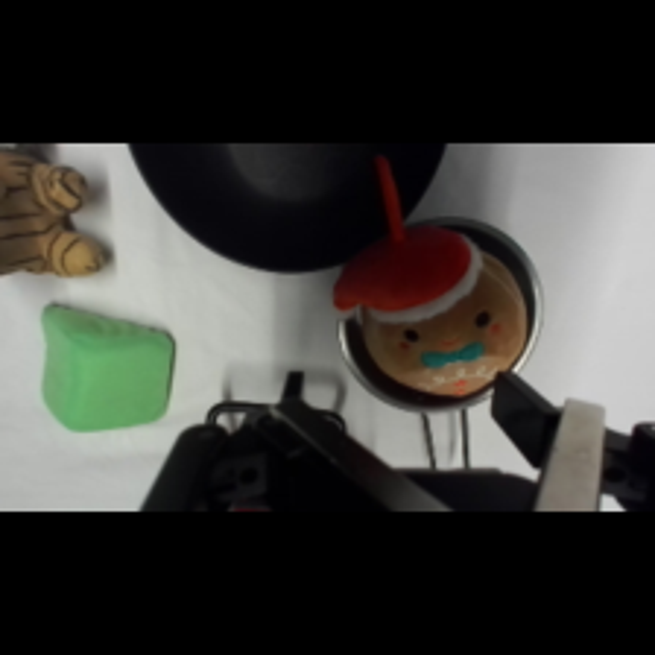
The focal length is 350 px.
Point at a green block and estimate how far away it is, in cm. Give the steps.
Position in the image: (103, 366)
Edges: (108, 317), (108, 428)
Size in pixels = 428 - 317 = 111 px
Real size ≈ 8.3 cm
Distance from the camera = focal length × real size / size in pixels = 350 × 8.3 / 111 = 26.2 cm
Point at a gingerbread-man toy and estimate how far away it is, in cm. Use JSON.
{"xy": [440, 320], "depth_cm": 17.5}
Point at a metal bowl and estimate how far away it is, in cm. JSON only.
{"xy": [530, 282], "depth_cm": 21.8}
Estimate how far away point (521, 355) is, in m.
0.209
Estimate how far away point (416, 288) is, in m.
0.171
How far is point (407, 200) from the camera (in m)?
0.198
